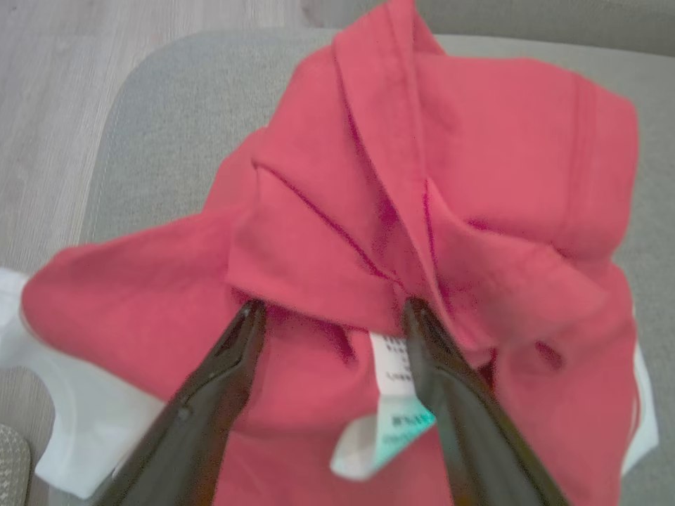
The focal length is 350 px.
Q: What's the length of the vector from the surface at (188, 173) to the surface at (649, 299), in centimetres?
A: 37.0 centimeters
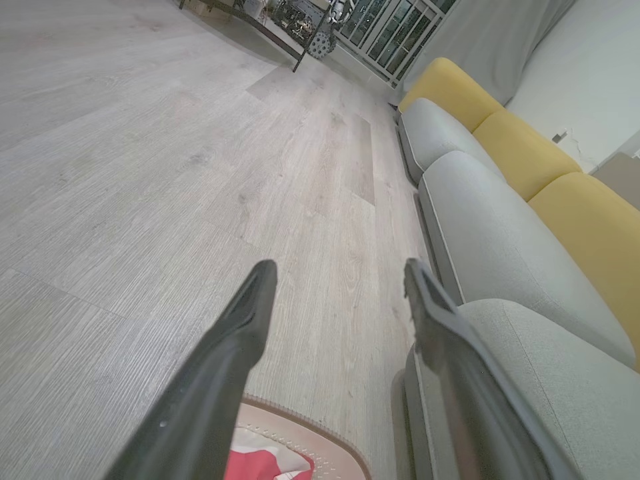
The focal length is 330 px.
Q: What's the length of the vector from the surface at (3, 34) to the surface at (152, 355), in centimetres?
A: 99.8 centimeters
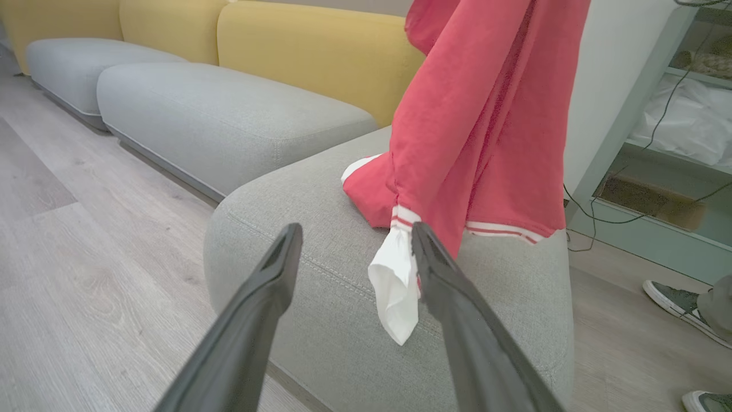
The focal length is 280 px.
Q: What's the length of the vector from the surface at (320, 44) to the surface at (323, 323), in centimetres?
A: 117.9 centimeters
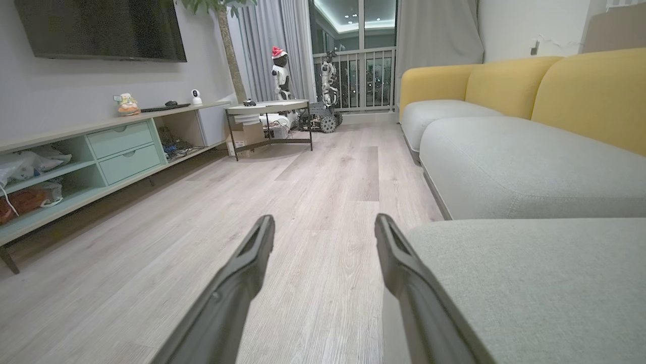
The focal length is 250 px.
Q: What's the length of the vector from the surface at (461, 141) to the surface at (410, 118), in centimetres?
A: 114.3 centimeters
